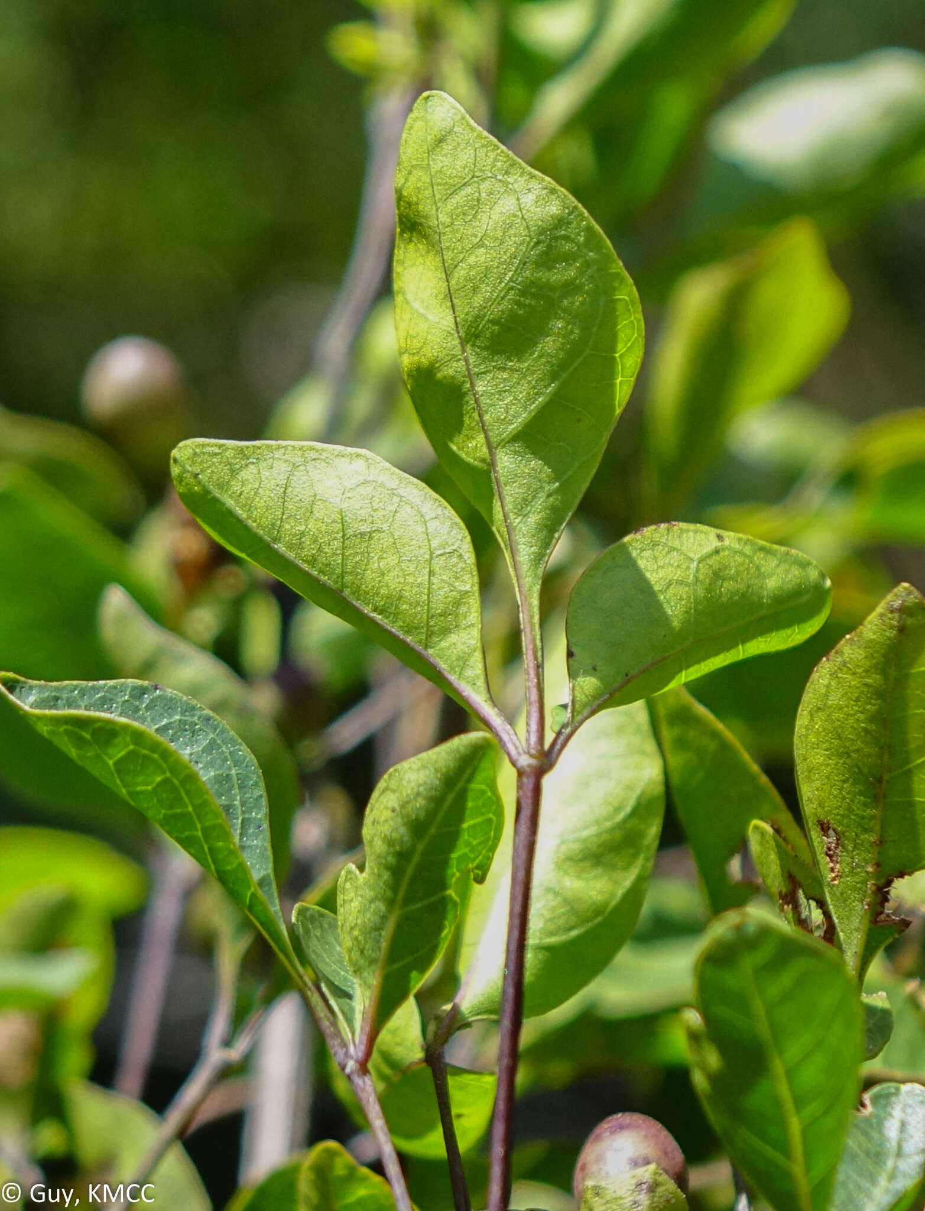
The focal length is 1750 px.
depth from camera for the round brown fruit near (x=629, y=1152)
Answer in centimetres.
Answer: Looks like 18.4 cm.
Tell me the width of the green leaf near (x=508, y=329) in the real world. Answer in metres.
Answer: 0.025 m or so.
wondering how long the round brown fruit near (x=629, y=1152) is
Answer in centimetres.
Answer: 1.1 cm or so.
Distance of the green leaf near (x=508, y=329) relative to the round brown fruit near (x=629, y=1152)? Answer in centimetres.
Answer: Straight line: 8.7 cm.
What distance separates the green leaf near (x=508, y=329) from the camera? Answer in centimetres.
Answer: It's 18.2 cm away.
